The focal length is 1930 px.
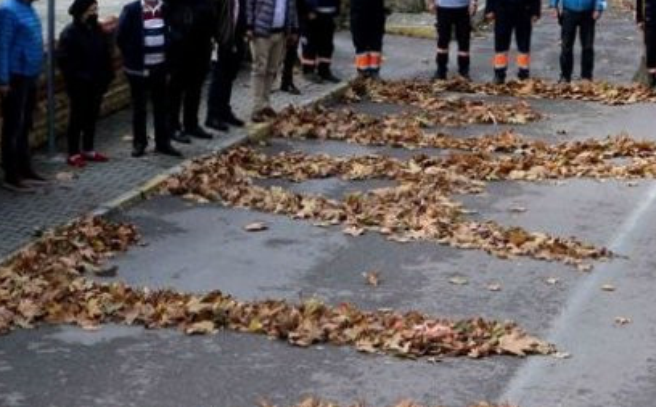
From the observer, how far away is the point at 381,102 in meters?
22.1

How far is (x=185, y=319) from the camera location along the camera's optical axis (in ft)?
41.9

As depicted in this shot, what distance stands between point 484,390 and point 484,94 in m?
11.3

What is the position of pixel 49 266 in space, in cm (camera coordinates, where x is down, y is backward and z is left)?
(46, -1404, 202)

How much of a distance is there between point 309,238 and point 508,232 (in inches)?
62.2

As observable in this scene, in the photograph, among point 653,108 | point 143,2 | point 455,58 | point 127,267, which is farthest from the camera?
point 455,58

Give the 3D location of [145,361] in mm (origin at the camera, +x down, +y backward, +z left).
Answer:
(973, -11924, 1126)

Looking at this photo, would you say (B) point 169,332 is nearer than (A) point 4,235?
Yes

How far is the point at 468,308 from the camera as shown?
43.7 feet

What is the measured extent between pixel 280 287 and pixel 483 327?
190 centimetres

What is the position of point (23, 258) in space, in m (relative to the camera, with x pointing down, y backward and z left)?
(0.40, -14.22, 2.24)

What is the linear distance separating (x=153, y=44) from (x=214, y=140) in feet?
5.74

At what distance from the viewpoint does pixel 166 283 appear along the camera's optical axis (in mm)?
13899

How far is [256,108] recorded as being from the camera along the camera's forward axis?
66.7 feet

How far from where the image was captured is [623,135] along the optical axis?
1972 centimetres

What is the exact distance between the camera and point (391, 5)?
97.8ft

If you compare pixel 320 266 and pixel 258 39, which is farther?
pixel 258 39

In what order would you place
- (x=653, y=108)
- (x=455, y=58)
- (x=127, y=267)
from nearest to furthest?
(x=127, y=267) → (x=653, y=108) → (x=455, y=58)

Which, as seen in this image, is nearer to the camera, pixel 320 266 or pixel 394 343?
pixel 394 343

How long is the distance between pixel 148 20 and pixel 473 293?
523 cm

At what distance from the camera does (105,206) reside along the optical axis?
52.6ft

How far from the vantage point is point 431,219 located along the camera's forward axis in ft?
51.7

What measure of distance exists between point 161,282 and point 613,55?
13868mm
